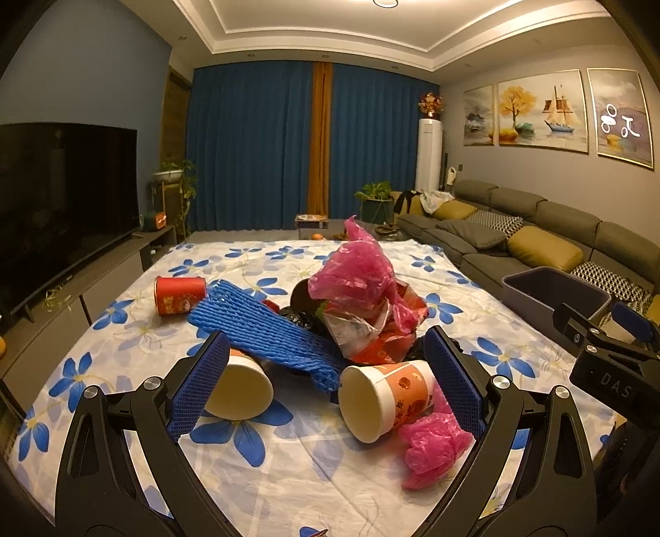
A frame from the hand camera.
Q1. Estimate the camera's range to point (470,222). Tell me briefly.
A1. 200 centimetres, roughly.

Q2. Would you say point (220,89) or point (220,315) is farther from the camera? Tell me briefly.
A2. I think point (220,89).

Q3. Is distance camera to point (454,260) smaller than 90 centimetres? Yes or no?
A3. no

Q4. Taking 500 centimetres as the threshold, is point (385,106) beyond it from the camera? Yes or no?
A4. no

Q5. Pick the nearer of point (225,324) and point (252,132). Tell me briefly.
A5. Should be point (225,324).

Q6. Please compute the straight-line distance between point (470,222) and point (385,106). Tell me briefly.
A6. Around 215 centimetres, point to point.

